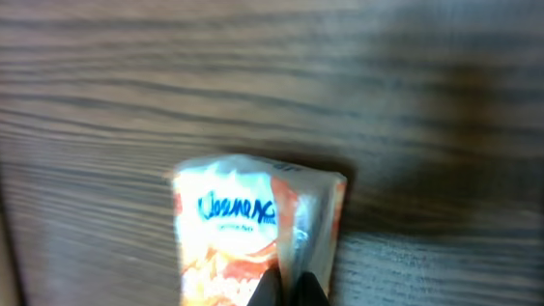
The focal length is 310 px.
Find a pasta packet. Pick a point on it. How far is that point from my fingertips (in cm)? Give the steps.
Where the fingertips would meet: at (293, 287), depth ~ 9.5 cm
Pasta packet: at (259, 204), depth ~ 9.5 cm
Forward = object depth - fingertip depth = 9.5 - 9.5 = 0.0 cm
Right of the fingertips ~ -1.0 cm
Down from the fingertips ~ -2.5 cm
Straight-line distance = sqrt(forward**2 + right**2 + down**2) = sqrt(0.0**2 + (-1.0)**2 + (-2.5)**2) = 2.7 cm
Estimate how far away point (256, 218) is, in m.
0.096
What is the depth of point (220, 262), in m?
0.108
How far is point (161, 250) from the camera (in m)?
0.144
